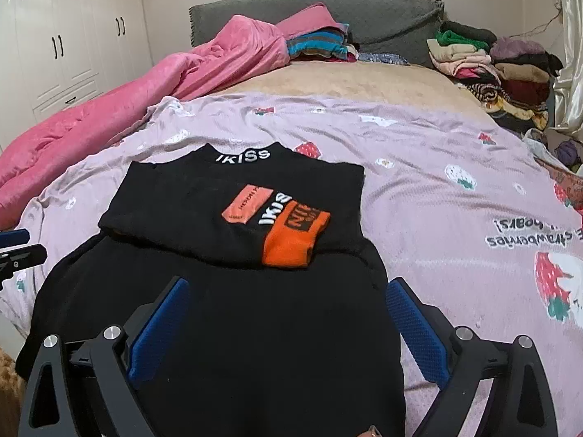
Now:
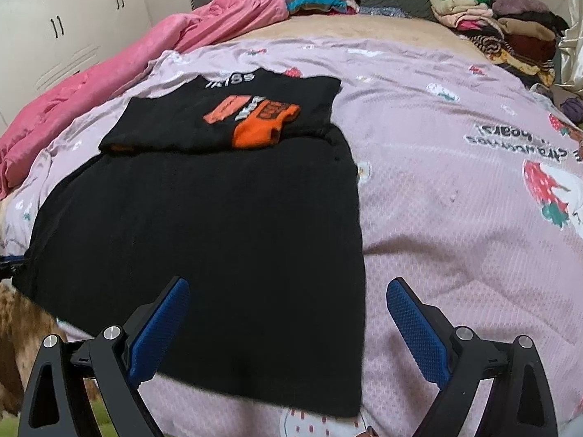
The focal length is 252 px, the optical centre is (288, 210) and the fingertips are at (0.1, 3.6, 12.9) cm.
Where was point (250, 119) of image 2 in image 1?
[278, 228]
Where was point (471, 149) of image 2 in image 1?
[492, 255]
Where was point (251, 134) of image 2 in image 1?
[282, 251]
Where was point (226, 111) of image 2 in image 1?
[247, 208]
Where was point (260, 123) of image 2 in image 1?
[290, 235]
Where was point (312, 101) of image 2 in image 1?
[342, 207]
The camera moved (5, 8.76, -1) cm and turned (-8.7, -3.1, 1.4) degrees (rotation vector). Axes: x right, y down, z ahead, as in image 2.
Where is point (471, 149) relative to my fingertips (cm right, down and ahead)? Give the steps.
In image 1: (492, 255)
Lens distortion: too large to triangulate
Estimated depth ~ 23.5 cm
Right of the camera ~ 21.9 cm
Down from the camera ~ -7.4 cm
From the fingertips = (right, down, depth) - fingertips = (21.9, -7.4, 23.5) - (0.1, 3.6, 12.9) = (21.8, -11.0, 10.6) cm
Between the fingers? no
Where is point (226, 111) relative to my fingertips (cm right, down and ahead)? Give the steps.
In image 1: (247, 208)
Lens distortion: too large to triangulate
Estimated depth ~ 31.7 cm
Right of the camera ~ -8.4 cm
Down from the camera ~ -13.6 cm
From the fingertips = (right, down, depth) - fingertips = (-8.4, -13.6, 31.7) - (0.1, 3.6, 12.9) = (-8.5, -17.2, 18.8) cm
Between the fingers? no
